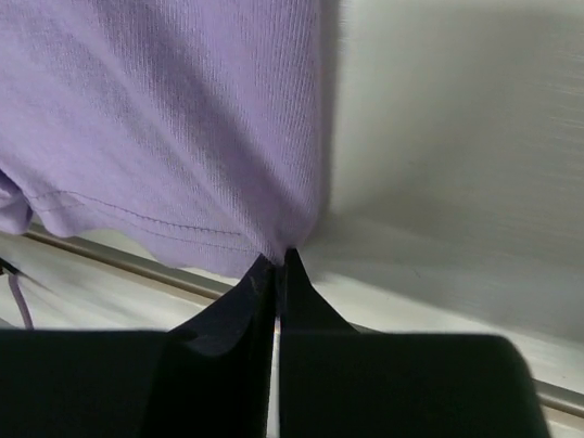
[request] How far does the camera sit from the spot at [510, 79]?
1) 0.071 metres
2) 0.157 metres
[reply] 1
[request] Say the depth of the spot at [341, 117].
1) 0.047 metres
2) 0.093 metres
[reply] 2
[request] Is the spot at [458, 102] further away from the camera than the spot at [535, 409]?
1) Yes
2) No
[reply] 1
[request] How far apart are the spot at [372, 346] and the spot at [458, 102] in real space, point to point?
1) 0.061 metres
2) 0.090 metres
[reply] 1
